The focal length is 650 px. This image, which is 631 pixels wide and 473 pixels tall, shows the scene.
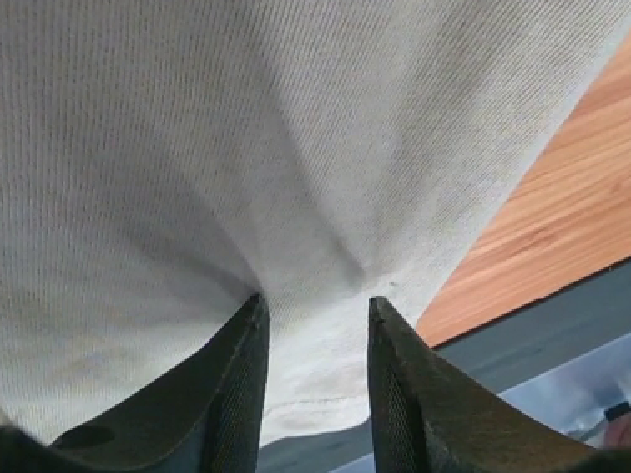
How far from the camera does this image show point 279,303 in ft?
0.492

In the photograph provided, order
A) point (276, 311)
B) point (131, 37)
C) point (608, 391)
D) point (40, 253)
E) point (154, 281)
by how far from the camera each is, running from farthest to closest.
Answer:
1. point (608, 391)
2. point (276, 311)
3. point (154, 281)
4. point (40, 253)
5. point (131, 37)

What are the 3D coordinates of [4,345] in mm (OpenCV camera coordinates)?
(-58, 20, 122)

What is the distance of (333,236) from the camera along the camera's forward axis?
133 millimetres

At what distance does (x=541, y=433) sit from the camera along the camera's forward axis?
77 mm

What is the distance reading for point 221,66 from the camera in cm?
8.5

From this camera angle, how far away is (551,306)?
0.826ft

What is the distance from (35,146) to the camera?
0.084 m

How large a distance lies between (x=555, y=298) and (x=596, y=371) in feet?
0.669

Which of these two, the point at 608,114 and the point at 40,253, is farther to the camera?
the point at 608,114

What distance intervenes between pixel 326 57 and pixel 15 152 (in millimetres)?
43

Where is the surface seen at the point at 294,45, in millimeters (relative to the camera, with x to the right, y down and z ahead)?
(-3, -25, 86)

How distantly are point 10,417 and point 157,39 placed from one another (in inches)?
4.31

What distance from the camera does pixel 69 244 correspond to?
10.4cm

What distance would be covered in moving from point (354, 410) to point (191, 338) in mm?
114

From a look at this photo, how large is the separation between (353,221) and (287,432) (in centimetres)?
13.7

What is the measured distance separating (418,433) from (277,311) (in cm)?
7.9

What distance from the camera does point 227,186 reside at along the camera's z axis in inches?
4.23

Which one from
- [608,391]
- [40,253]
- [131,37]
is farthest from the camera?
[608,391]

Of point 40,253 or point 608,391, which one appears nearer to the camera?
point 40,253

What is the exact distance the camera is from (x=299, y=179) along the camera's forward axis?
112mm

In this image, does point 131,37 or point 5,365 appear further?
point 5,365

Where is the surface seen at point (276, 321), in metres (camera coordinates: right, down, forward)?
(-0.009, 0.020, 0.157)
